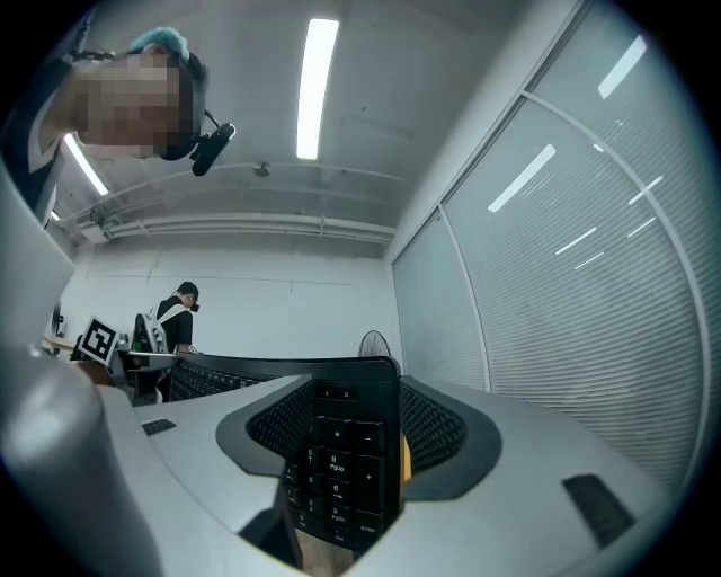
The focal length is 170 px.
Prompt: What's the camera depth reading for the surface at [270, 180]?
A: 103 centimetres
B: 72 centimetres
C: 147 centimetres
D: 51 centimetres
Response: C

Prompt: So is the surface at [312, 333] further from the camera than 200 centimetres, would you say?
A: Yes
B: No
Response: B

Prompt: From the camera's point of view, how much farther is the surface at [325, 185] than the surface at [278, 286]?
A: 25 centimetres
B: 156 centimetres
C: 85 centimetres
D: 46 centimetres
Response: A

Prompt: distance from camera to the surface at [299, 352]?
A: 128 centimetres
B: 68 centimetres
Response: A

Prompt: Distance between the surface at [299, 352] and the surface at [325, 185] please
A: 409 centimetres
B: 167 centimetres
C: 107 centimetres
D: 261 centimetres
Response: B

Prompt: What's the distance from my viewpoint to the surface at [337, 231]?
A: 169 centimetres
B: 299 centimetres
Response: A

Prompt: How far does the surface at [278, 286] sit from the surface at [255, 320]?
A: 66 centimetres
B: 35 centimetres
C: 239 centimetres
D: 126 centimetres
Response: B

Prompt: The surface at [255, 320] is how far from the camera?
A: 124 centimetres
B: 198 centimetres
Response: A

